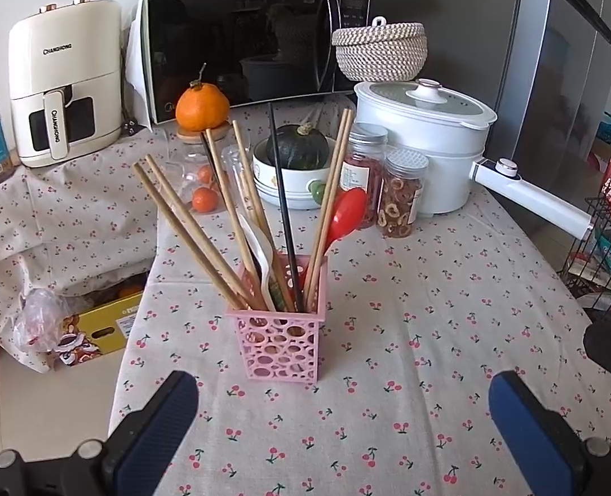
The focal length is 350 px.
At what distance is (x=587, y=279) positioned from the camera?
1.568ft

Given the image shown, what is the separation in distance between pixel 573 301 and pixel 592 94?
86.6cm

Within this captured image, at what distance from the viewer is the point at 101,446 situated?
0.065 meters

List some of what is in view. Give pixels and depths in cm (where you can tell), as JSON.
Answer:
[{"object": "cherry-print tablecloth", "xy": [386, 456], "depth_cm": 24.9}, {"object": "white spoon", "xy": [260, 253], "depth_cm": 29.1}, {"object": "red spoon", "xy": [345, 215], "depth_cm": 28.2}, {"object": "cream air fryer", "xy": [64, 85]}, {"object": "pink holder", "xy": [278, 337], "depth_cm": 27.5}]

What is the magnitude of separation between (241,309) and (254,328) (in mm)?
22

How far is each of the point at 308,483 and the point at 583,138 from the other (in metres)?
1.312

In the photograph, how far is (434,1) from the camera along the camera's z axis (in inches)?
24.58

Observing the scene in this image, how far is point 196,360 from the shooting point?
32.9 cm

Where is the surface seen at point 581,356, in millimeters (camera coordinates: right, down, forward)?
(336, 128, 309)

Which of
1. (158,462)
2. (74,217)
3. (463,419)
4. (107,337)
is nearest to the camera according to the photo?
(158,462)

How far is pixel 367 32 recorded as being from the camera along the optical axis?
1.540 ft

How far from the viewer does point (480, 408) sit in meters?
0.278

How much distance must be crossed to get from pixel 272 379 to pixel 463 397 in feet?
0.619

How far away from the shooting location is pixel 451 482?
0.731 feet

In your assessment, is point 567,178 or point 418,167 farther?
point 567,178

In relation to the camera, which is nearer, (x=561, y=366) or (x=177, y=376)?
(x=177, y=376)

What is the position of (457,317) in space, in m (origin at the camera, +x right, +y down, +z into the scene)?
(0.179, 0.081, 0.374)

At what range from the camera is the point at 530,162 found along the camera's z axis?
0.699 m
